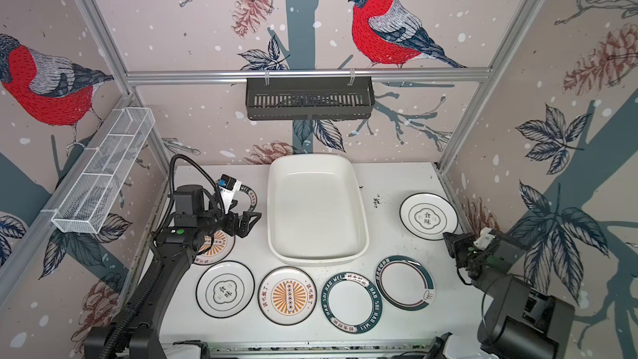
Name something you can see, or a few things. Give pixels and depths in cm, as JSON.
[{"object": "green rim hao wei plate", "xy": [352, 302], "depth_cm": 86.3}, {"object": "white plastic bin", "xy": [317, 216], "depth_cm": 105.8}]
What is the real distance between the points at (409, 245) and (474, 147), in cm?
43.9
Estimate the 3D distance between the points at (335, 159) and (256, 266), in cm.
51.7
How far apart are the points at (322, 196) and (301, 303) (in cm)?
41.8
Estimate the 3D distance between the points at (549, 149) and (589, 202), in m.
0.158
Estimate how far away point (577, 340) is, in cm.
68.0
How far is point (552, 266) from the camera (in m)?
0.734
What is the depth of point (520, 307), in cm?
45.7
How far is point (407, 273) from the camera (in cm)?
92.4
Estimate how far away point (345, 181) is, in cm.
115.8
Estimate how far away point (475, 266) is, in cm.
69.1
